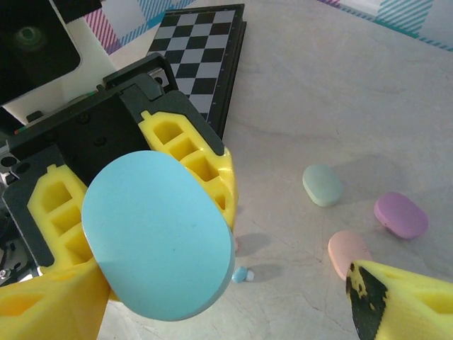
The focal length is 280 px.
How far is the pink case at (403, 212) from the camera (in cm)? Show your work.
Actual size ≈ 4.4 cm
Endpoints: (389, 229), (413, 202)
Apparent size = √((413 - 389)² + (229 - 202)²) = 36 px
Depth = focal length × actual size / apparent size = 280 × 4.4 / 36 = 34.2 cm
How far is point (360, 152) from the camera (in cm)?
40.6
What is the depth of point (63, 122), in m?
0.125
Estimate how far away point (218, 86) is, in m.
0.470
